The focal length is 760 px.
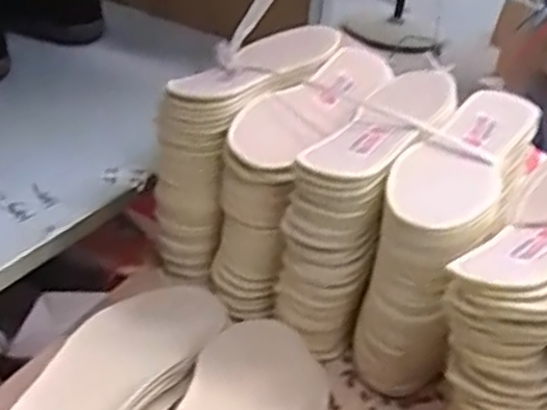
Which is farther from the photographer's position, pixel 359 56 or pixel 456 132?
pixel 359 56

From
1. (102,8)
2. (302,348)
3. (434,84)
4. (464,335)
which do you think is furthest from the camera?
(102,8)

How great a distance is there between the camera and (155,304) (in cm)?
60.7

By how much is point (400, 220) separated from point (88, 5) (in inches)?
21.80

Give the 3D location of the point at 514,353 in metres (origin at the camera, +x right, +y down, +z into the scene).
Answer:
(0.147, 0.090, 0.465)

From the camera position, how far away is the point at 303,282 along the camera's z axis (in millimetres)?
598

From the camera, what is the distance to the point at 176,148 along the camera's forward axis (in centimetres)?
60.8

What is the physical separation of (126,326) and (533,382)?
0.298m

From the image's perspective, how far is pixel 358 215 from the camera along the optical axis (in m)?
0.554

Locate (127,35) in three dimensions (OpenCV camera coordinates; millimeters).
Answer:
(-176, -204, 908)

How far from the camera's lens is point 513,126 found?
0.631 m

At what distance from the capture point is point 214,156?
0.604 metres

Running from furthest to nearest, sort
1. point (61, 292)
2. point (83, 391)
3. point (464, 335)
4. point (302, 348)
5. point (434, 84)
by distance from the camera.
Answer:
point (61, 292)
point (434, 84)
point (302, 348)
point (83, 391)
point (464, 335)

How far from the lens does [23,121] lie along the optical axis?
34.43 inches

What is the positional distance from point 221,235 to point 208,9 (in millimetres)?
550

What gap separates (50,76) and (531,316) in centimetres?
62.2

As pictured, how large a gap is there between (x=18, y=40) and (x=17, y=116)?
0.088 meters

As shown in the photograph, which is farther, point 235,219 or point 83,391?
point 235,219

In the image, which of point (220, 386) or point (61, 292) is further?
point (61, 292)

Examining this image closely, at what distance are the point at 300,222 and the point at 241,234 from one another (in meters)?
0.077

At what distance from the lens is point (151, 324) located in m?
0.589

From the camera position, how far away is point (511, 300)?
1.440ft

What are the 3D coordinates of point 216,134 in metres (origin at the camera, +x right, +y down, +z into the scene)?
(-0.045, -0.055, 0.591)
